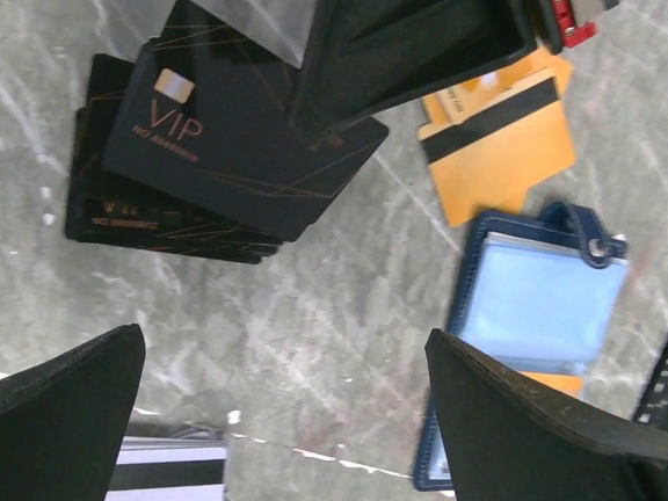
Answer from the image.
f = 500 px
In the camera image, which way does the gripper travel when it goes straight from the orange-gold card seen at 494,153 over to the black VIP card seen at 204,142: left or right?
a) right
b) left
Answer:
b)
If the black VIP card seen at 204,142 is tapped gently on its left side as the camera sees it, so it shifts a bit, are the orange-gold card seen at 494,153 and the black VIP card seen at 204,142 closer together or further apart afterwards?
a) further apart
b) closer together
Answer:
b)
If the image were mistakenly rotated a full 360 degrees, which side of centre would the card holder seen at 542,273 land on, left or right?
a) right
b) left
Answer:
a)
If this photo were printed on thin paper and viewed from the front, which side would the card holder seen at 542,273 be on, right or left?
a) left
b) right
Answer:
b)
